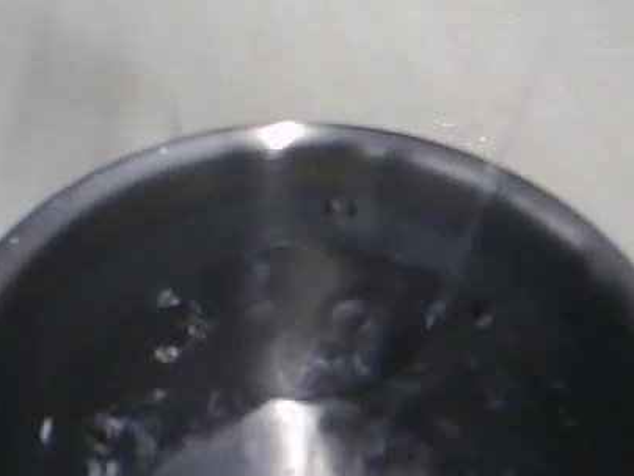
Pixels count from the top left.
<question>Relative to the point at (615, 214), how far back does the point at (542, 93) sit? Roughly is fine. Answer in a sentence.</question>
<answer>Compared with the point at (615, 214), the point at (542, 93) is farther from the lens by 45 mm.</answer>
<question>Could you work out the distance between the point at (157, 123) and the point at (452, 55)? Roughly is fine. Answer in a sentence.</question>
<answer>The estimated distance from the point at (452, 55) to the point at (157, 123) is 113 mm.</answer>
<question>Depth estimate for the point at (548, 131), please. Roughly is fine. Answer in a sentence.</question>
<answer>The camera is separated from the point at (548, 131) by 255 mm.</answer>
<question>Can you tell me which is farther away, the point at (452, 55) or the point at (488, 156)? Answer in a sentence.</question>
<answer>Between the point at (452, 55) and the point at (488, 156), the more distant from the lens is the point at (452, 55).</answer>
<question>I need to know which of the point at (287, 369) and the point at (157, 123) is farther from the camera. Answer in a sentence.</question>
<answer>Between the point at (287, 369) and the point at (157, 123), the more distant from the lens is the point at (157, 123).</answer>
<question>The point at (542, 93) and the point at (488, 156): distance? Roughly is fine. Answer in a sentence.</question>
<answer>The distance of the point at (542, 93) from the point at (488, 156) is about 44 mm.</answer>
